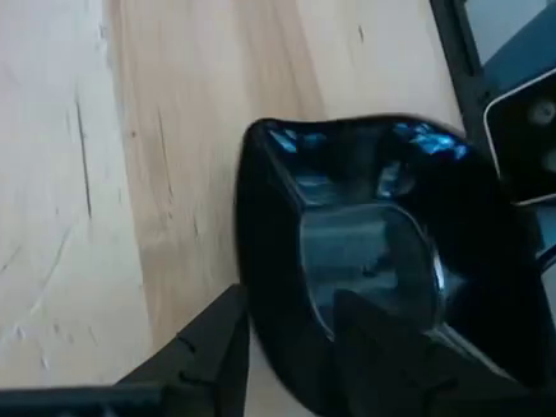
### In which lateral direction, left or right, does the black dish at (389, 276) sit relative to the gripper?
right

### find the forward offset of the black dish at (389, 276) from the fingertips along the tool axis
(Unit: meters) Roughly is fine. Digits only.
0.02

